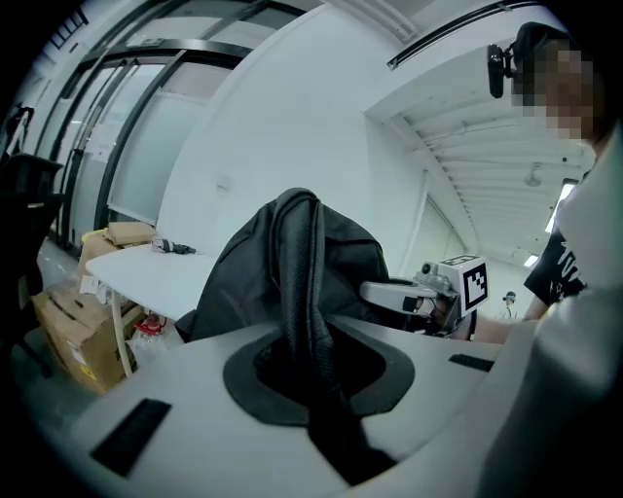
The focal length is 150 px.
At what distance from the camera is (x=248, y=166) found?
0.90m

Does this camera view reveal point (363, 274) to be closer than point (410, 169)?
Yes

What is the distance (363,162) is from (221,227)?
131.0 cm

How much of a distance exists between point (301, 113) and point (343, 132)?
1.293 feet

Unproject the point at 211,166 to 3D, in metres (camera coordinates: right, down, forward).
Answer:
(-0.678, -0.552, 0.801)

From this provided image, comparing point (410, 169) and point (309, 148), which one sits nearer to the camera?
point (309, 148)

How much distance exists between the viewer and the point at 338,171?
1.14 meters

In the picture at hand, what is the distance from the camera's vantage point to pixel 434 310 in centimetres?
17.0

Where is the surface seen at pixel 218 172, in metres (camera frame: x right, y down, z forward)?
(-0.634, -0.514, 0.829)

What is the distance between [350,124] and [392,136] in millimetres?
580

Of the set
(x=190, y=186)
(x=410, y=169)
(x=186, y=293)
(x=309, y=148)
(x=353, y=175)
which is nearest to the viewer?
(x=186, y=293)

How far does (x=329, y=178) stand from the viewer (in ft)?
3.70

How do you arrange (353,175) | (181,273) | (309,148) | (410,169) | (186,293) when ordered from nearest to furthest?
(186,293)
(181,273)
(309,148)
(353,175)
(410,169)

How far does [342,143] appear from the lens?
1.10m

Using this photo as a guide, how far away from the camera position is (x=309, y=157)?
102.9cm

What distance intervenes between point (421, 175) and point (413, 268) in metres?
1.38

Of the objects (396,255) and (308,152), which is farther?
(396,255)

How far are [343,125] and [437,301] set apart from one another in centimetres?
146.5

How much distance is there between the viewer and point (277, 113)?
0.86 m

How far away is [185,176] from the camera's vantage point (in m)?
0.74

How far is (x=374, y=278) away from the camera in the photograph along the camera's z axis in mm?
184

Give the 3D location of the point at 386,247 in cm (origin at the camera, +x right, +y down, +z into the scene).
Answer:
(82.5, -1.1, 152.6)

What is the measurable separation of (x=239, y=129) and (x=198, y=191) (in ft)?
1.71
